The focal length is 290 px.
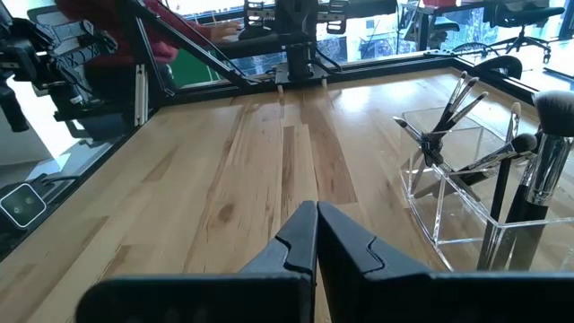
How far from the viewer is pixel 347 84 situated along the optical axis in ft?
2.27

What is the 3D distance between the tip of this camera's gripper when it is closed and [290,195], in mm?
250

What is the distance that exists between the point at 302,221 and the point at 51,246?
15.26 inches

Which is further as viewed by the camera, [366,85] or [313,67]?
[313,67]

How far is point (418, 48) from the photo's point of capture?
257.8 cm

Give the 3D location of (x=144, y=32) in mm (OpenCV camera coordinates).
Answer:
(-334, -291, 652)

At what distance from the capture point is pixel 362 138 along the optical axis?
0.46m

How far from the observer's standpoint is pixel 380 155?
406 millimetres

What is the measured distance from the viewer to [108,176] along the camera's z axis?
460 mm

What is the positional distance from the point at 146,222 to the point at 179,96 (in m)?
0.46

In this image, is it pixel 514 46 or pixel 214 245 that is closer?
pixel 214 245

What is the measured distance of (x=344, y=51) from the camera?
322.8cm

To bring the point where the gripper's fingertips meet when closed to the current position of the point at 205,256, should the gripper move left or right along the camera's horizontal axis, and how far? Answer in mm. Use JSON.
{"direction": "left", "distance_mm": 98}

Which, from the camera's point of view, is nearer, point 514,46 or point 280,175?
point 280,175

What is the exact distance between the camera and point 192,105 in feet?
2.35

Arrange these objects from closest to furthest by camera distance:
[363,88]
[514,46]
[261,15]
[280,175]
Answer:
[280,175] → [261,15] → [363,88] → [514,46]

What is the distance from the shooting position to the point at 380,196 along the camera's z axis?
334 millimetres

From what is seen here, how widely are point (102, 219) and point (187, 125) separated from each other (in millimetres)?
284

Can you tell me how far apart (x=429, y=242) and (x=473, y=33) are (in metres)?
3.58

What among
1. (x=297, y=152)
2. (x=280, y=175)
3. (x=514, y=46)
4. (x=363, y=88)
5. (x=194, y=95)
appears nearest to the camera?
(x=280, y=175)

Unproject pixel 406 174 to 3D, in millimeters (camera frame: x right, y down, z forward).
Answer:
(141, 16, 361)

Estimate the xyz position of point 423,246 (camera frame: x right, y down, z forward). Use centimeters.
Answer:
(12.0, 7.8, 26.7)

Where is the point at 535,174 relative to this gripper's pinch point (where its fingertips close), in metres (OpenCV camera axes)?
(0.146, -0.010, 0.077)

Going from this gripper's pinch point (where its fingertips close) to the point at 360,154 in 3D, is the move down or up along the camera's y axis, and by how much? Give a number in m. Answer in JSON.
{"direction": "up", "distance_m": 0.028}

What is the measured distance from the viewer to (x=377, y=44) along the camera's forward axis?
3173mm

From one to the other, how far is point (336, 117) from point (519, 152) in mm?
351

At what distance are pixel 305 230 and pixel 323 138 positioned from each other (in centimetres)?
40.1
